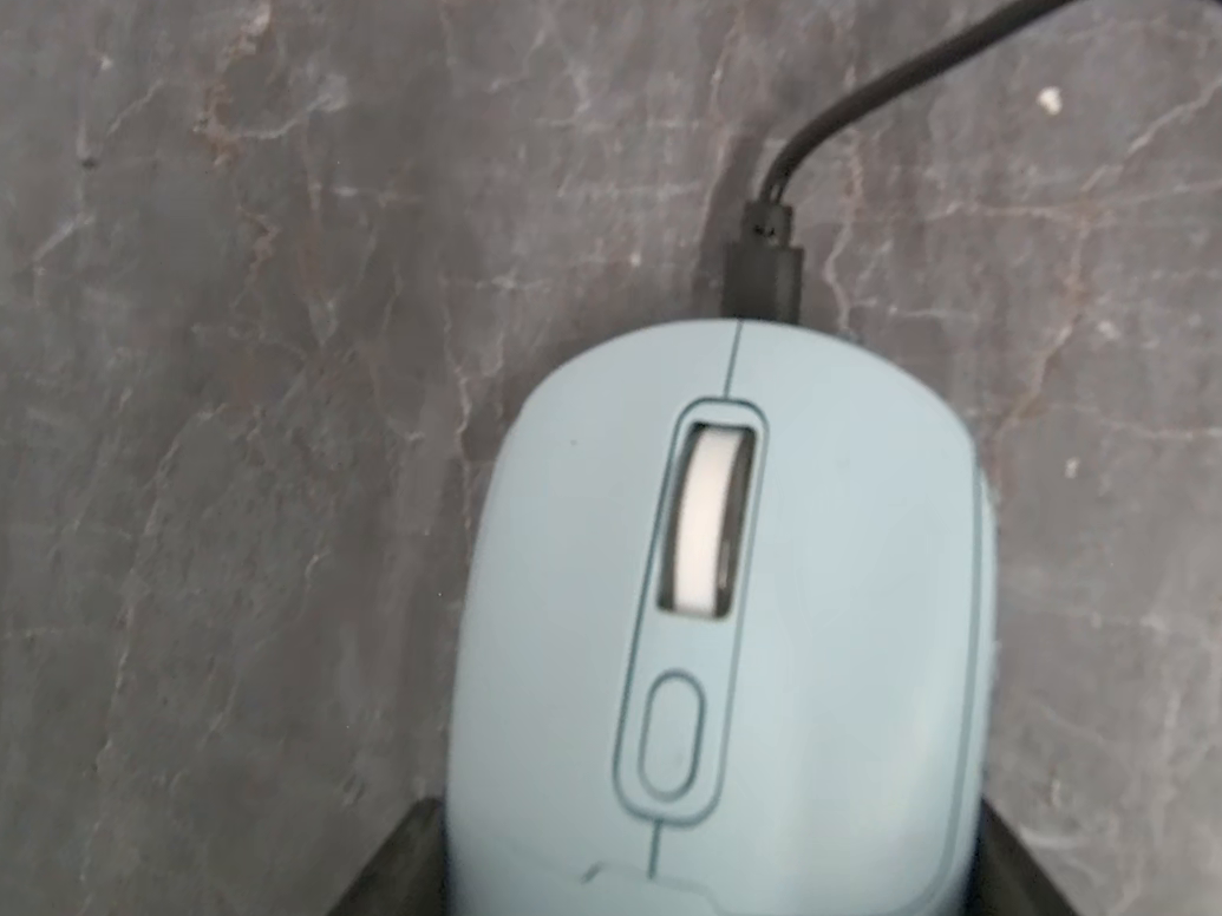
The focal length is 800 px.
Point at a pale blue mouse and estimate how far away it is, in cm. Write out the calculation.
Location: (717, 646)
Opposite edges: (452, 700), (989, 700)
Apparent size = 989 - 452 = 537 px
Actual size ~ 5.4 cm
Depth = focal length * actual size / apparent size = 800 * 5.4 / 537 = 8.0 cm
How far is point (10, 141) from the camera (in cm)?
14.2
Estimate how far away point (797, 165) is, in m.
0.109
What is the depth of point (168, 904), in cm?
12.8
